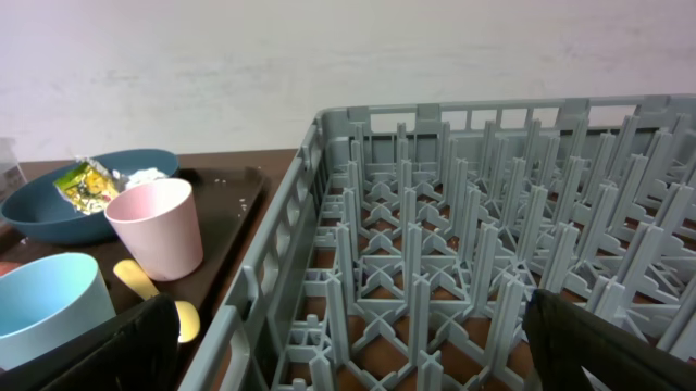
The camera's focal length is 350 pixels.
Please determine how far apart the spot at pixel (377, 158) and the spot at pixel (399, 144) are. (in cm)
4.4 cm
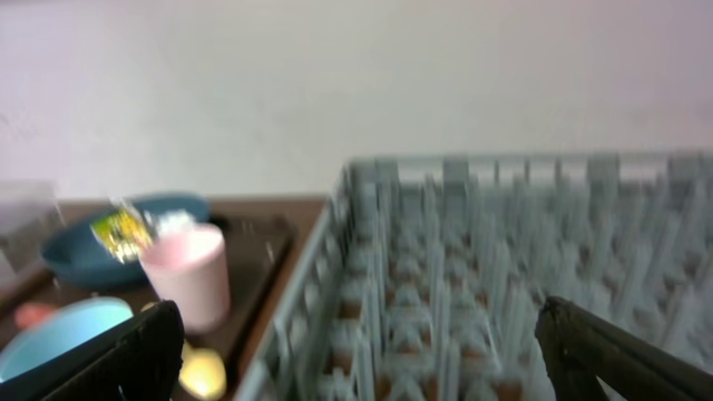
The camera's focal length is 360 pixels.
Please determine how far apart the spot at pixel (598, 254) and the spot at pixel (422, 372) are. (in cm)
21.8 cm
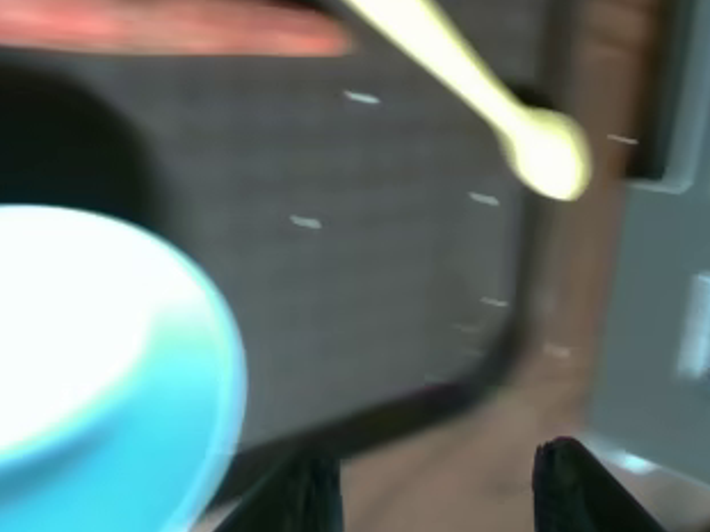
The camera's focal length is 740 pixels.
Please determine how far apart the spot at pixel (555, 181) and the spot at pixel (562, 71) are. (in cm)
5.3 cm
